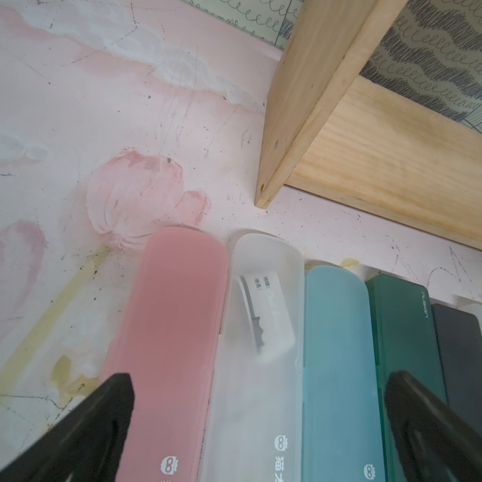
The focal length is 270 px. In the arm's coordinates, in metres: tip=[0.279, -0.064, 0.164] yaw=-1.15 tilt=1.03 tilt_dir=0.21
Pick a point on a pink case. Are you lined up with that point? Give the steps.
Pink case: at (164, 344)
Spot straight below the gripper: (201, 395)
Gap right in the image ≈ -0.033 m
Gap up in the image ≈ 0.032 m
Image right, in the arm's axes = (cos(yaw), sin(yaw)) = (cos(-1.15), sin(-1.15)) = (0.408, -0.913)
Image up, in the arm's axes = (-sin(yaw), cos(yaw)) = (0.913, 0.408)
Move = gap right × image right + gap up × image up = -0.033 × (0.408, -0.913) + 0.032 × (0.913, 0.408) = (0.016, 0.043) m
New position = tip + move = (0.279, -0.064) + (0.016, 0.043) = (0.295, -0.021) m
Length of the move = √(0.016² + 0.043²) = 0.046 m
Lined up (within 0.02 m)? 0.046 ≥ 0.02, so no
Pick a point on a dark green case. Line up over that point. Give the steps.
Dark green case: at (399, 302)
Spot straight below the gripper: (201, 395)
Gap right in the image ≈ 0.203 m
Gap up in the image ≈ 0.083 m
Image right, in the arm's axes = (cos(yaw), sin(yaw)) = (cos(-1.15), sin(-1.15)) = (0.408, -0.913)
Image up, in the arm's axes = (-sin(yaw), cos(yaw)) = (0.913, 0.408)
Move = gap right × image right + gap up × image up = 0.203 × (0.408, -0.913) + 0.083 × (0.913, 0.408) = (0.159, -0.151) m
New position = tip + move = (0.279, -0.064) + (0.159, -0.151) = (0.438, -0.215) m
Length of the move = √(0.159² + (-0.151)²) = 0.219 m
Lined up to begin with (within 0.02 m)? 0.219 ≥ 0.02, so no
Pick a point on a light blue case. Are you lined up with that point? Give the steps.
Light blue case: at (341, 409)
Spot straight below the gripper: (201, 395)
Gap right in the image ≈ 0.121 m
Gap up in the image ≈ -0.009 m
Image right, in the arm's axes = (cos(yaw), sin(yaw)) = (cos(-1.15), sin(-1.15)) = (0.408, -0.913)
Image up, in the arm's axes = (-sin(yaw), cos(yaw)) = (0.913, 0.408)
Move = gap right × image right + gap up × image up = 0.121 × (0.408, -0.913) + (-0.009) × (0.913, 0.408) = (0.041, -0.114) m
New position = tip + move = (0.279, -0.064) + (0.041, -0.114) = (0.320, -0.178) m
Length of the move = √(0.041² + (-0.114)²) = 0.121 m
Lined up (within 0.02 m)? 0.121 ≥ 0.02, so no
